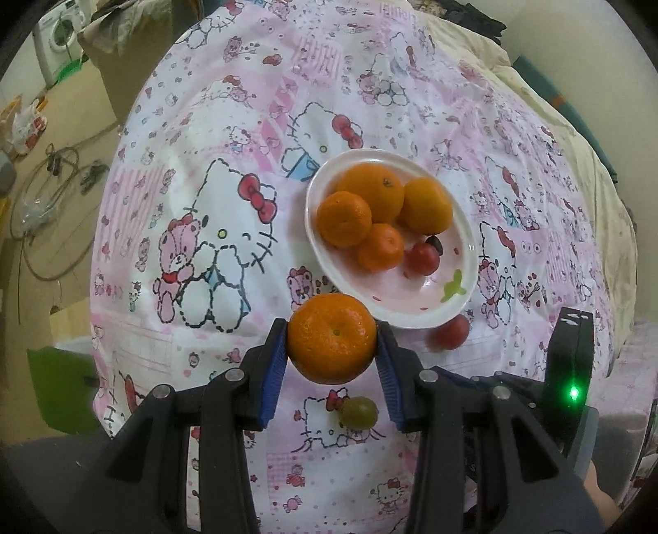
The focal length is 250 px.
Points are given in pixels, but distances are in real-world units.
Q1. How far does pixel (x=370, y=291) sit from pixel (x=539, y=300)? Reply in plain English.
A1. I'd say 29.8 cm.

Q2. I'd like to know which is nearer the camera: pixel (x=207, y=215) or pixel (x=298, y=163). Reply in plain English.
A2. Pixel (x=207, y=215), I think.

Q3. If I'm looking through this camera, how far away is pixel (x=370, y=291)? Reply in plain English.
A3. Its depth is about 22.1 cm.

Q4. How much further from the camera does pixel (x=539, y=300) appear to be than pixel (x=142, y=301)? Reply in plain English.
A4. by 13.6 cm

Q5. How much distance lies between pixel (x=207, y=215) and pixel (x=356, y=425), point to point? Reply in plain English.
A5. 19.9 cm or so.

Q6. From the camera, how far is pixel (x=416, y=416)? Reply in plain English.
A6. About 6.2 cm from the camera.

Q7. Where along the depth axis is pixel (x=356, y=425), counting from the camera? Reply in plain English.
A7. I'd say 16.4 cm.

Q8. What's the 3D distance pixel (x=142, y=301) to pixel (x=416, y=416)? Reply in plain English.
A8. Roughly 19.5 cm in a straight line.

